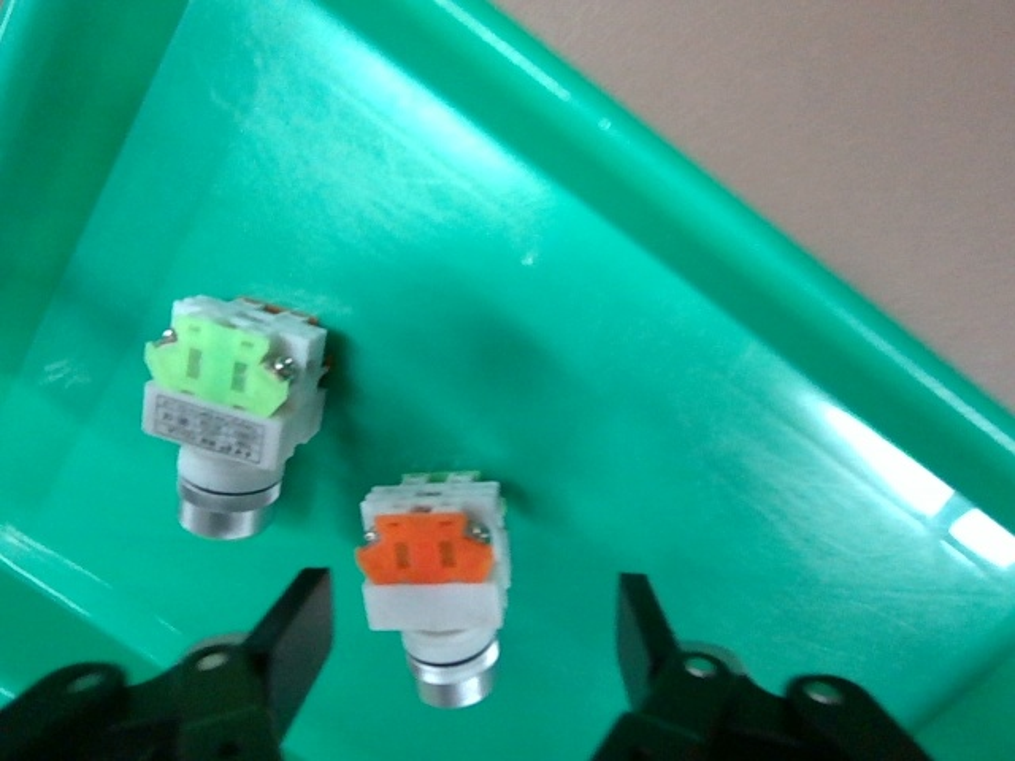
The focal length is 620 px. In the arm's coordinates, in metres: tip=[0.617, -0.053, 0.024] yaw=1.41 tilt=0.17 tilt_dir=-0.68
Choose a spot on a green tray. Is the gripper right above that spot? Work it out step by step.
Green tray: pixel (562, 317)
Where the gripper would land: (473, 619)
Gap right in the image ≈ 0.024 m
Gap up in the image ≈ 0.078 m
Image right, in the arm's axes = (cos(yaw), sin(yaw)) = (cos(1.41), sin(1.41)) = (0.160, 0.987)
Image up, in the arm's axes = (-sin(yaw), cos(yaw)) = (-0.987, 0.160)
Move = gap right · image right + gap up · image up = 0.024 · (0.160, 0.987) + 0.078 · (-0.987, 0.160) = (-0.073, 0.036) m
Goal = tip + move = (0.617, -0.053) + (-0.073, 0.036) = (0.544, -0.017) m
Distance to move = √((-0.073)² + 0.036²) = 0.081 m
Lined up (within 0.02 m)? 0.081 ≥ 0.02, so no
